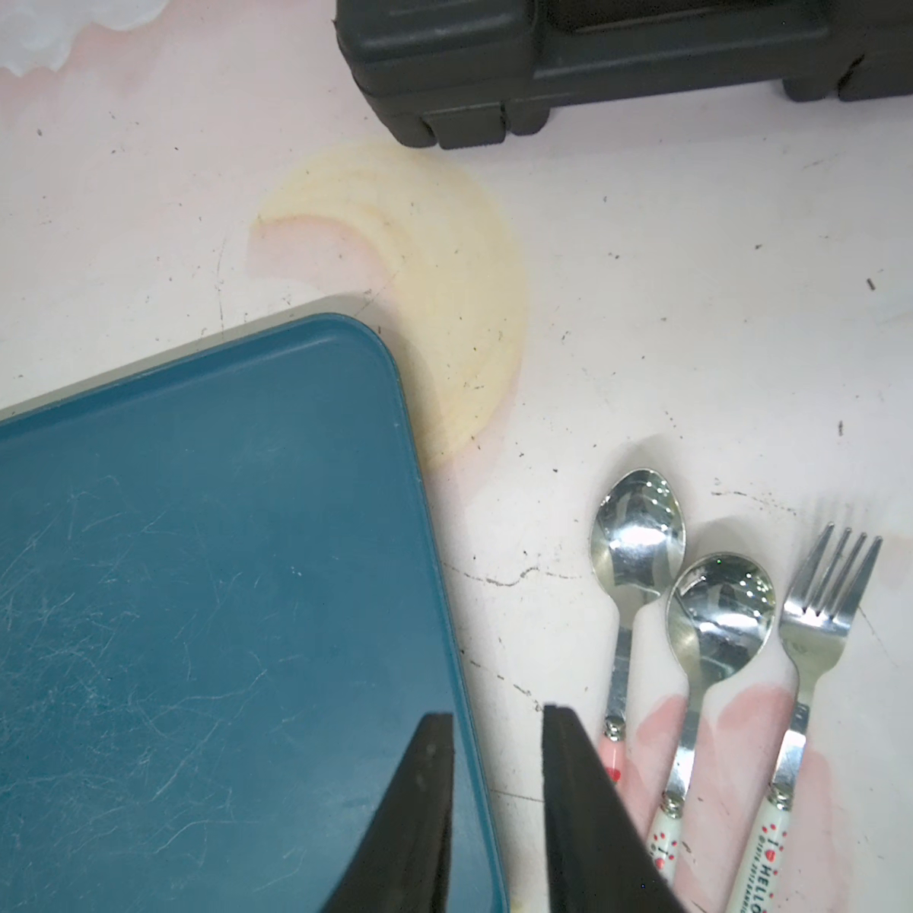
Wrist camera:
When the white-handled fork at (821,603) is pulled away from the spoon at (638,534), which side of the white-handled fork at (821,603) goes first, left or right?
Answer: right
If I drag the spoon at (638,534) straight away from the white-handled fork at (821,603), which way does it move in the image, right or left?
Answer: left
To approach the blue tray at (116,613), should a gripper at the image's centre head left or right in the picture?
Answer: left
